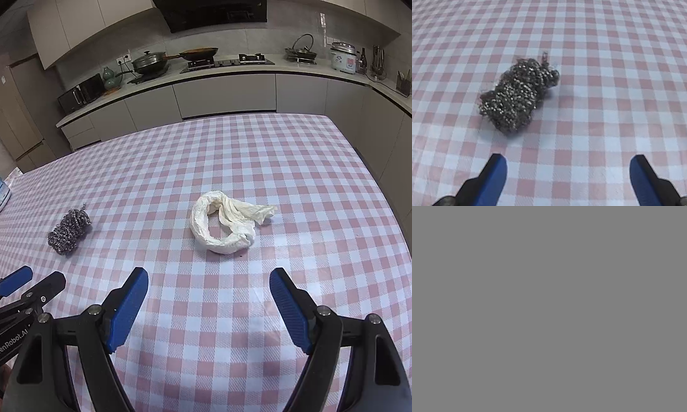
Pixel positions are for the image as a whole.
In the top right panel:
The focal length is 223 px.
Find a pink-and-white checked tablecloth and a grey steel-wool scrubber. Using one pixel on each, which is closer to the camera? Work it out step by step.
Pink-and-white checked tablecloth: pixel (591, 27), depth ~ 29.5 cm
Grey steel-wool scrubber: pixel (519, 100), depth ~ 18.4 cm
Comparison: 18.4 < 29.5
Answer: grey steel-wool scrubber
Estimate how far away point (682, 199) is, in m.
0.07
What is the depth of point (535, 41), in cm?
27.7
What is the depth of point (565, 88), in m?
0.23
